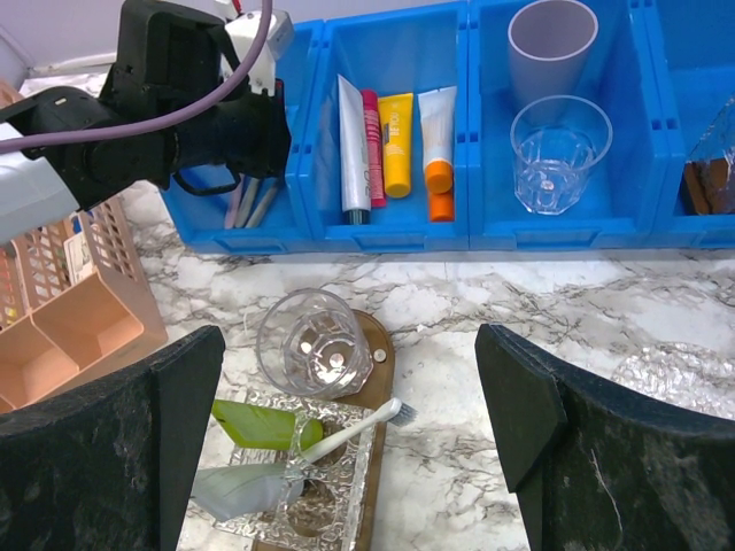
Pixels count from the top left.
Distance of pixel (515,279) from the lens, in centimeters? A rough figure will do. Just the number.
45
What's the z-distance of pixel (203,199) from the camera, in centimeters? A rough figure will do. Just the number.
51
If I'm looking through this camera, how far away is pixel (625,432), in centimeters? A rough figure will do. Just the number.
7
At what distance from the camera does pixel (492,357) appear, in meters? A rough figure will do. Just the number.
0.13
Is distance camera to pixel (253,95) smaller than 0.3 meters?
No.
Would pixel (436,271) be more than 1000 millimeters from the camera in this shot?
No.
